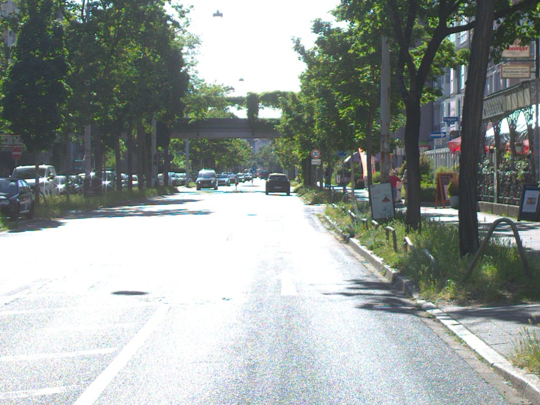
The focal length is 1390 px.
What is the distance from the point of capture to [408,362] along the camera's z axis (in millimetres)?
11734

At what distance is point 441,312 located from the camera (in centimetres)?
1628

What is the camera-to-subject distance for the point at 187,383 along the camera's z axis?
33.9ft

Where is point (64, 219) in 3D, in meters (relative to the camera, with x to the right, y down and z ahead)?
(-7.43, 0.63, 50.54)

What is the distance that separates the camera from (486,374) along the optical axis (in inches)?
433

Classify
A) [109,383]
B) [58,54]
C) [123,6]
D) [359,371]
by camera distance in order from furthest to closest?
[123,6] → [58,54] → [359,371] → [109,383]

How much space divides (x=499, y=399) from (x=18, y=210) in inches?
1482

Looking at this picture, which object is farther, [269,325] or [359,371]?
[269,325]

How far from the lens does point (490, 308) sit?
649 inches

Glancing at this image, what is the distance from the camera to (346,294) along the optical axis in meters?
18.7

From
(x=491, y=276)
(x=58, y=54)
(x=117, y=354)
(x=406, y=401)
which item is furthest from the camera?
(x=58, y=54)

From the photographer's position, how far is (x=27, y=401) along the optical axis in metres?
9.43

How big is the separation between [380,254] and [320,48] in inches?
659

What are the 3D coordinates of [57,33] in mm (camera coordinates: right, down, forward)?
(-8119, -6450, 53447)

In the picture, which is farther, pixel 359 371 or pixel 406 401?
pixel 359 371

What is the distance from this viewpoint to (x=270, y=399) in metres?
9.69

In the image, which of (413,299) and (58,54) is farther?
(58,54)

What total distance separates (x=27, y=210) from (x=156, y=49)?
89.5 feet

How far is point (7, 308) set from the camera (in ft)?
52.1

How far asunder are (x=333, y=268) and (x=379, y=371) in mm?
12862

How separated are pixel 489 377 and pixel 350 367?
3.99ft

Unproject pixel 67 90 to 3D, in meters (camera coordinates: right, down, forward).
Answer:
(-7.69, -4.23, 53.05)

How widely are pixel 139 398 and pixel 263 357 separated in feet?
7.82
